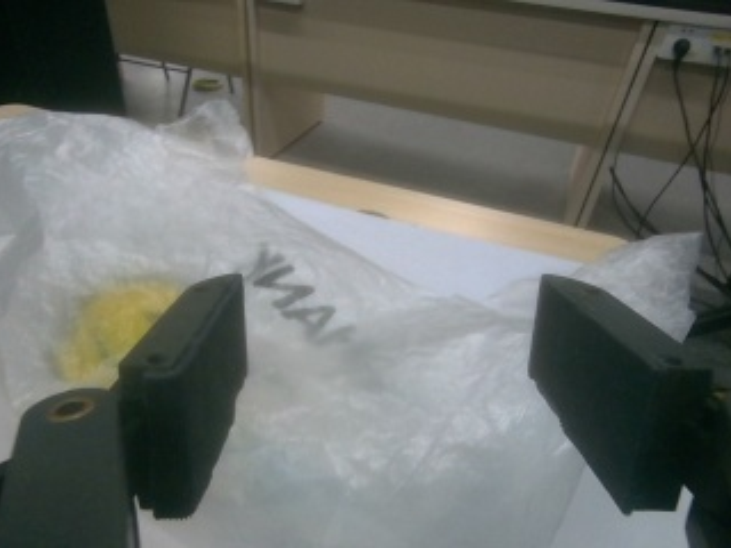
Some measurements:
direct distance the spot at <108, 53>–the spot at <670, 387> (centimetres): 185.5
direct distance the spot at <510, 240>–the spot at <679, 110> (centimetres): 121.4
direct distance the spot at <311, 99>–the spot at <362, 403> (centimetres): 218.5
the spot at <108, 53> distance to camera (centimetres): 154.5
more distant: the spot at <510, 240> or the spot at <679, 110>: spot at <679, 110>
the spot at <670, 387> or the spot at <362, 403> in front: spot at <670, 387>
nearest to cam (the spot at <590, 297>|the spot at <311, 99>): spot at <590, 297>
